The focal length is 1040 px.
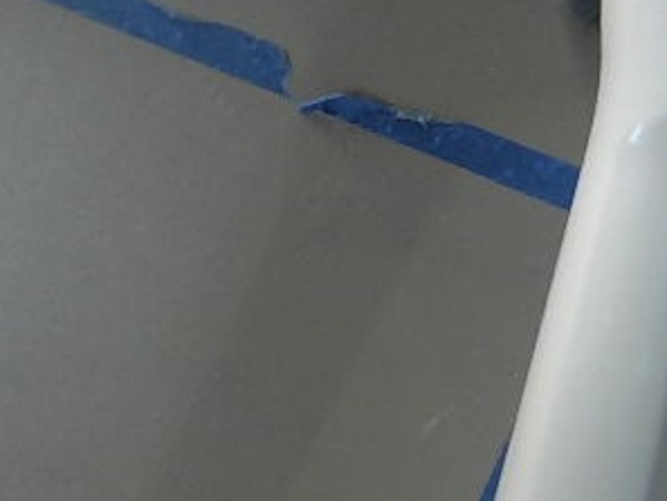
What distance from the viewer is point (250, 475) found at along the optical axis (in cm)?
25.1

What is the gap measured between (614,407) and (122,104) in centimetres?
12.7

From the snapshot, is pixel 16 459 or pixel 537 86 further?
pixel 16 459

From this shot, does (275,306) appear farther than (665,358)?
Yes

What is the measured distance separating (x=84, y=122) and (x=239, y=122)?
34 mm

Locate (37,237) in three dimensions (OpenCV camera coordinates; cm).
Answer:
(-6.7, -0.3, 24.1)

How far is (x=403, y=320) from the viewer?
241 millimetres

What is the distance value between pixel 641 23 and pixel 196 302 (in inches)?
4.75

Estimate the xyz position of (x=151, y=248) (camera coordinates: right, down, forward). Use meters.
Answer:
(-0.041, -0.001, 0.240)

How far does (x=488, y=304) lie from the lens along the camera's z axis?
23.9cm

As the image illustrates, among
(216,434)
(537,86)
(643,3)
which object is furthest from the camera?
(216,434)

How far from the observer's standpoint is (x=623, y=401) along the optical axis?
0.167 metres

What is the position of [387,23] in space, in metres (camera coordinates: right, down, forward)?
(0.012, -0.049, 0.227)

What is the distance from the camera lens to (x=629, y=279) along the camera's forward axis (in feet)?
0.553

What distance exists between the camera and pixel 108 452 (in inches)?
9.91

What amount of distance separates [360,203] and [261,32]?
0.043m

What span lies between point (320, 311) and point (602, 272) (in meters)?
0.087

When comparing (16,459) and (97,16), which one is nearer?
(97,16)

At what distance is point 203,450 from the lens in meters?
0.250

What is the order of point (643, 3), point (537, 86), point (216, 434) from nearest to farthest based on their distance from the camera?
point (643, 3) < point (537, 86) < point (216, 434)

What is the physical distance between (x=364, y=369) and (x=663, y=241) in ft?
0.306

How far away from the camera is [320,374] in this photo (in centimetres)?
24.5

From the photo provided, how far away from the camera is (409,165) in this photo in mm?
233
